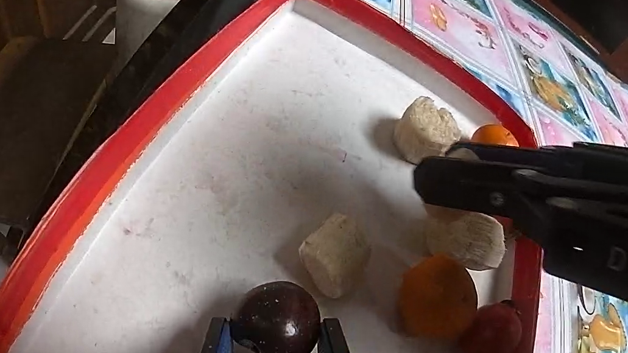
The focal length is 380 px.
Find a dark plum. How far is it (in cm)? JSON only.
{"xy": [277, 318], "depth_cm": 11.0}
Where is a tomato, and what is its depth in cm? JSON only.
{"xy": [493, 335], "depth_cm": 14.3}
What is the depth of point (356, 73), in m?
0.217
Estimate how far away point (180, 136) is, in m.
0.165
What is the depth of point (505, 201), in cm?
10.4
